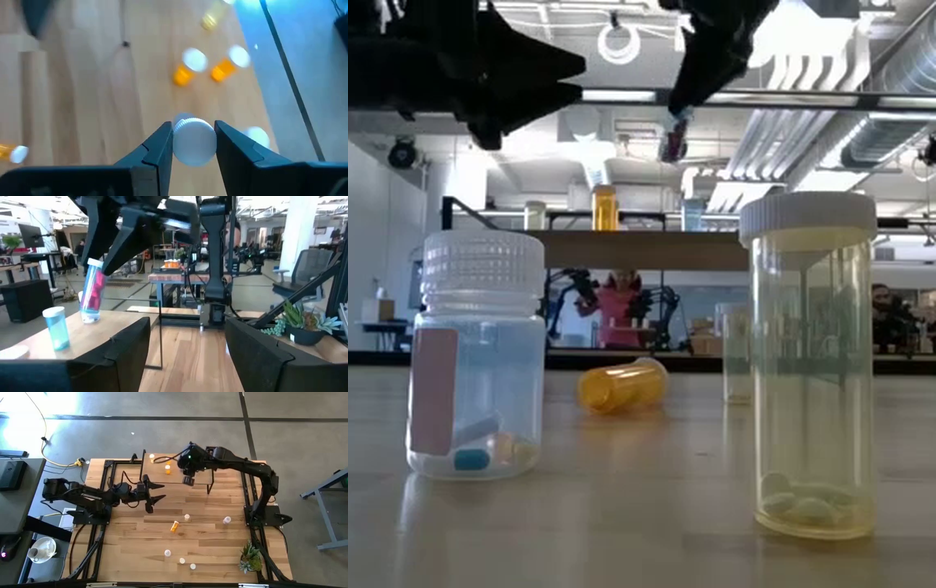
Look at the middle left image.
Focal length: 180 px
I need the offset from my fingertips to the pale blue bottle at (56, 326) along my own left/right, up/down and forward/back axes.
=> 18.9 centimeters left, 7.8 centimeters down, 13.3 centimeters forward
